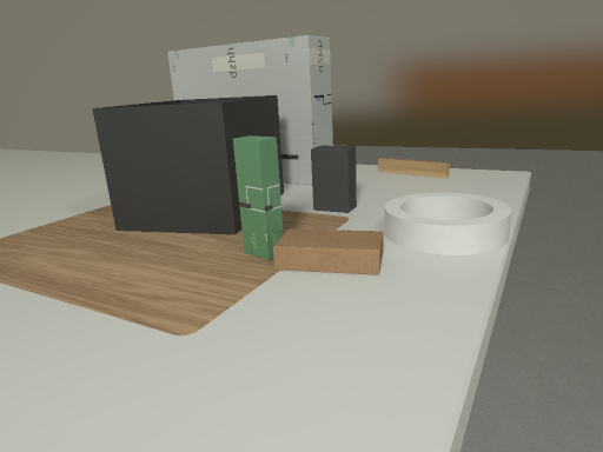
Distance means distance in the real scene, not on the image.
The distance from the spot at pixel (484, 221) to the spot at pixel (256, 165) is 17.9 centimeters.
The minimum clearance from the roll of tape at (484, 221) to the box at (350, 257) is 2.3 centimeters.
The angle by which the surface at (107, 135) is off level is 90°.
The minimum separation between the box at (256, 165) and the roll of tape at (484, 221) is 9.2 centimeters.
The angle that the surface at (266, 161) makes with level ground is 89°.
